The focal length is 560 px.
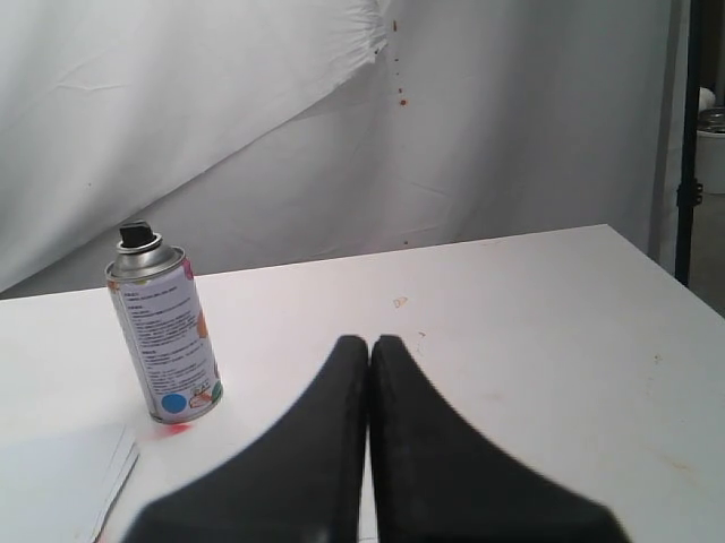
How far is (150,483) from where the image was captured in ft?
1.288

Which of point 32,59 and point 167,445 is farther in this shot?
point 32,59

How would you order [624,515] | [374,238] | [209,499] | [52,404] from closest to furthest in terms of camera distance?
[209,499] < [624,515] < [52,404] < [374,238]

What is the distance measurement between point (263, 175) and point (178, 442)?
0.598 m

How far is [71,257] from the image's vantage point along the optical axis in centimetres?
97.0

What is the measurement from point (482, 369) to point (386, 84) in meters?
0.585

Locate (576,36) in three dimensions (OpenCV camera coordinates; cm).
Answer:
(34.0, -33.9, 89.4)

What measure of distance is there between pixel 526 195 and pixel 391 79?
31.6 centimetres

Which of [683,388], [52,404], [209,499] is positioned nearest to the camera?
[209,499]

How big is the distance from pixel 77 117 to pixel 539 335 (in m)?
0.757

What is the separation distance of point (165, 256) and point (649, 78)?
846mm

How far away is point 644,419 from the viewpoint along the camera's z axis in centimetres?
39.2

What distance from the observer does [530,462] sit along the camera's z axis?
36.6 cm

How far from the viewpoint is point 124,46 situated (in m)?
0.843

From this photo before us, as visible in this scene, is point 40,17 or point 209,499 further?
point 40,17

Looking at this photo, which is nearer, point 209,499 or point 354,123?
point 209,499

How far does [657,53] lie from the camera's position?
2.973 feet

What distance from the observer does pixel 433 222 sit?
1010mm

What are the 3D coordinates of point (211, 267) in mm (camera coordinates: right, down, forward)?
(-274, 32, 1018)

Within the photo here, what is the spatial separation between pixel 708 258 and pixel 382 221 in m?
0.582

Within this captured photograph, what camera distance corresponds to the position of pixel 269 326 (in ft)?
1.877

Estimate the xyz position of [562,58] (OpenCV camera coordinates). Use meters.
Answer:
(0.323, -0.309, 0.906)

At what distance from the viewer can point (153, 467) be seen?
406 millimetres
